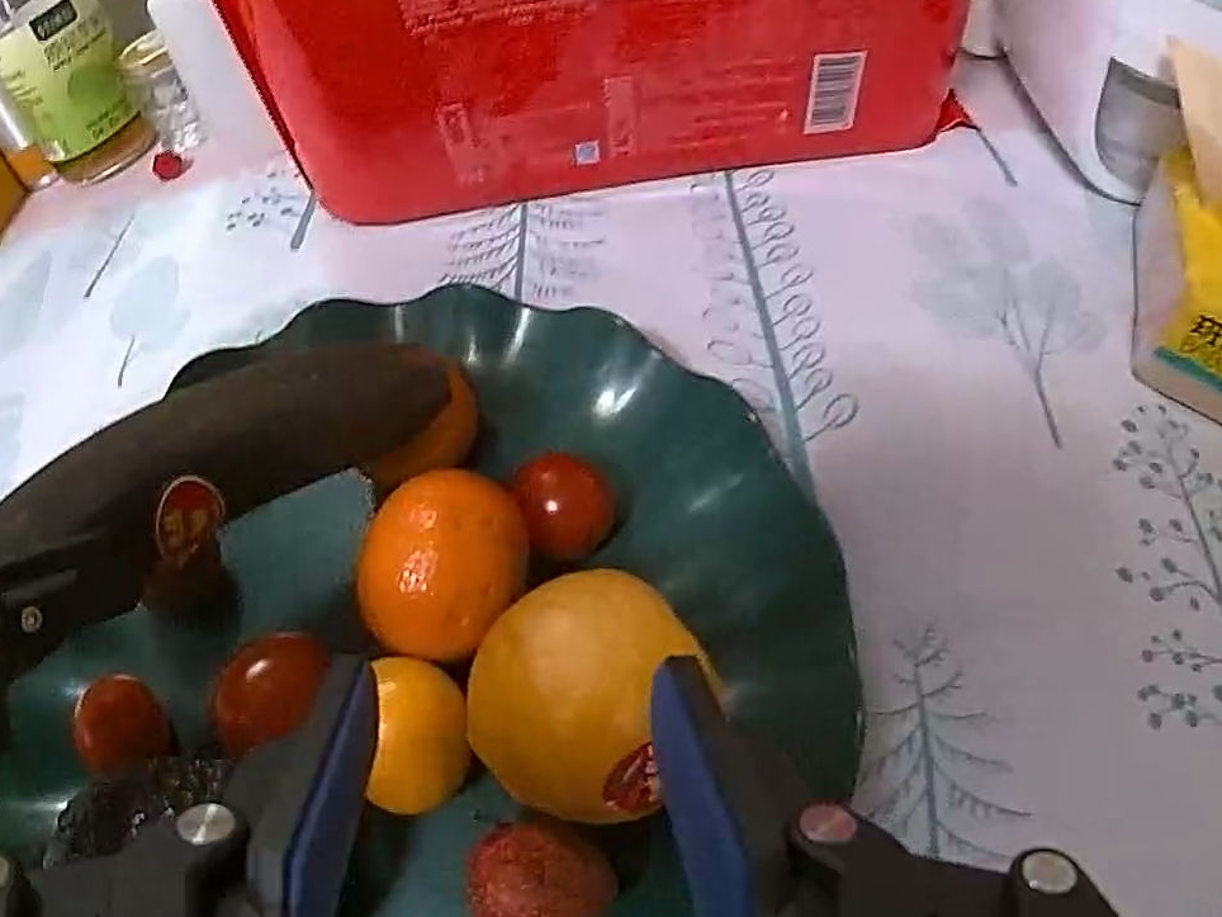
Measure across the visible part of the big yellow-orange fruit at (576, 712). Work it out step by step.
Physical size ~ 5.2 cm
Endpoints: (526, 807), (646, 582)
Size in pixels = sqrt((646 - 526)**2 + (807 - 582)**2) = 255 px
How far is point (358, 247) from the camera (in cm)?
30.5
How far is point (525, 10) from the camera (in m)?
0.22
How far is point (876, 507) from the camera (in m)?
0.20
